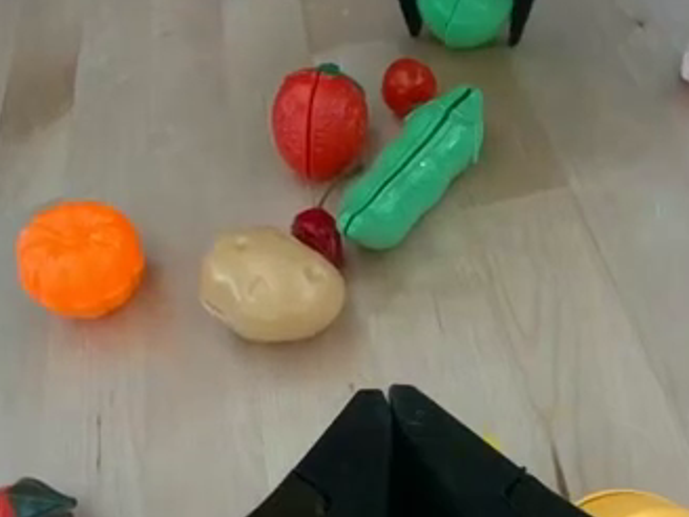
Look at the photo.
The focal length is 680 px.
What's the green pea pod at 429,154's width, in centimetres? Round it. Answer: About 3 centimetres.
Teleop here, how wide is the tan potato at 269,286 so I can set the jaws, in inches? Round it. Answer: About 2 inches.
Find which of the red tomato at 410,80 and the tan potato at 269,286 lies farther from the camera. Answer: The red tomato.
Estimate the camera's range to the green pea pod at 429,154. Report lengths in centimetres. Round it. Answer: About 27 centimetres.
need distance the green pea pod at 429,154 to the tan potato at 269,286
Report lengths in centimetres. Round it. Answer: About 9 centimetres.
